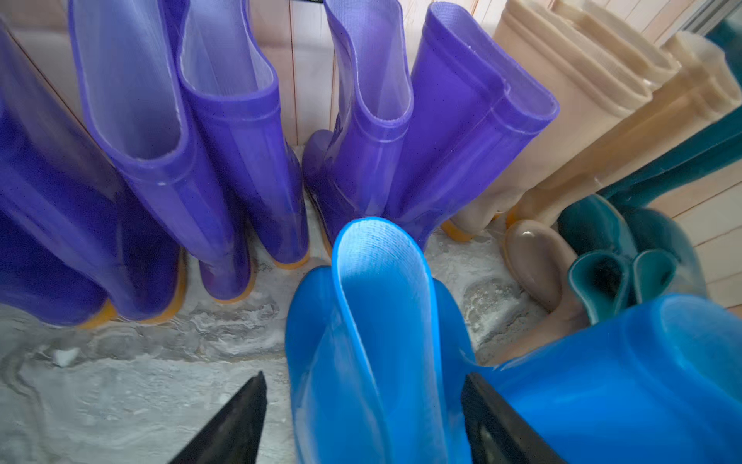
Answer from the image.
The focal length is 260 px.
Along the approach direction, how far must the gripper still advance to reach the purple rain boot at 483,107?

approximately 6.0 inches

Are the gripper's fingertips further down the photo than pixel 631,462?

no

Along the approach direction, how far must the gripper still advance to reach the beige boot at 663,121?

approximately 9.1 inches

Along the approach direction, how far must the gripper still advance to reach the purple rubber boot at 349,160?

approximately 5.3 inches

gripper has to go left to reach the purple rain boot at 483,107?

no

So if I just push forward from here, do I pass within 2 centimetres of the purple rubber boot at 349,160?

no

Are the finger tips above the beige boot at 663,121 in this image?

no

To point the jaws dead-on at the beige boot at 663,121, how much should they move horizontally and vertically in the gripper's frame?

right by 12.3 inches, up by 2.6 inches

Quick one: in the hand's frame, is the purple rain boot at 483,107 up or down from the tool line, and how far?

up by 3.2 inches

